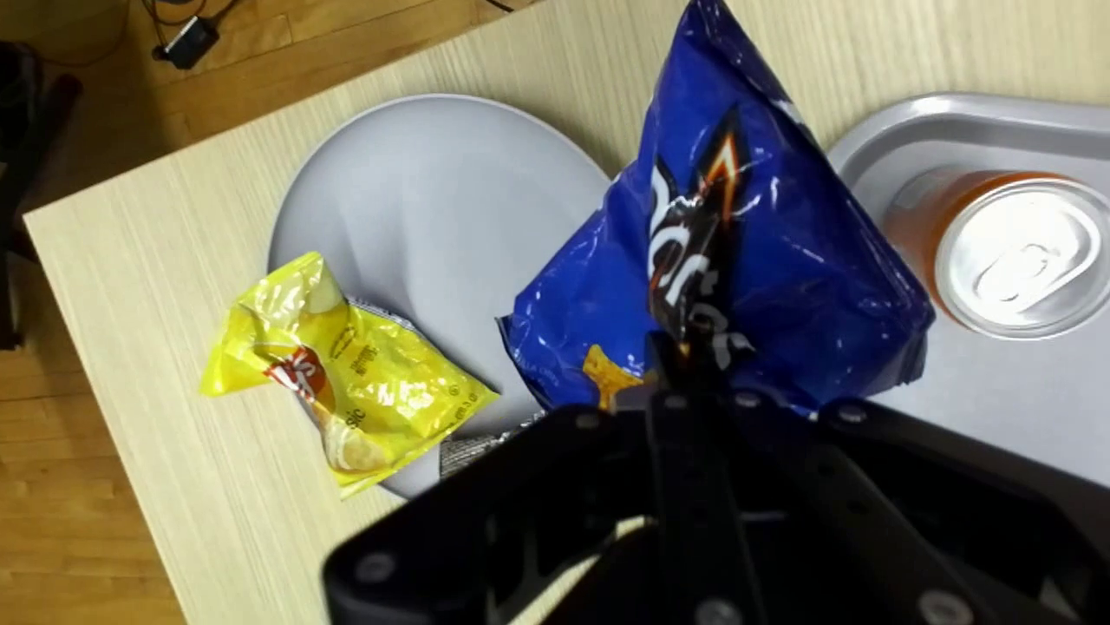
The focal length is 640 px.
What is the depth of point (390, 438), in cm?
38.2
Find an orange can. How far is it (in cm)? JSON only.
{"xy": [1023, 252], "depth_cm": 21.0}
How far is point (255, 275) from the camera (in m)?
0.446
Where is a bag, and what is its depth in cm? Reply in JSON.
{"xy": [798, 286], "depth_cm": 14.4}
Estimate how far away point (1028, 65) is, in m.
0.289
